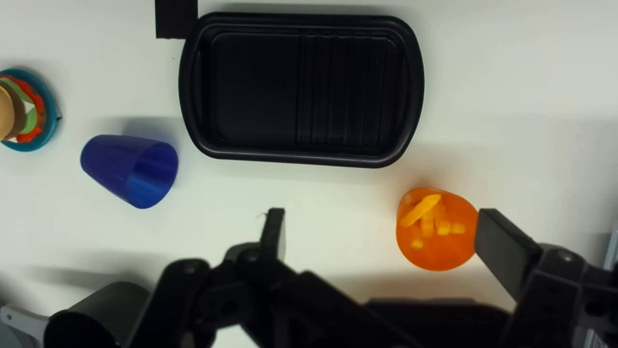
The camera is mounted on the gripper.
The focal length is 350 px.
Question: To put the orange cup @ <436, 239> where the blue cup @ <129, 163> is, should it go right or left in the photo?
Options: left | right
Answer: left

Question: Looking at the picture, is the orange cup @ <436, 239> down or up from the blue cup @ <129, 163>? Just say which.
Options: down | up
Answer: down

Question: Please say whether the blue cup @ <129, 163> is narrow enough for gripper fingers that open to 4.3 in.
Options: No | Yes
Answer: Yes

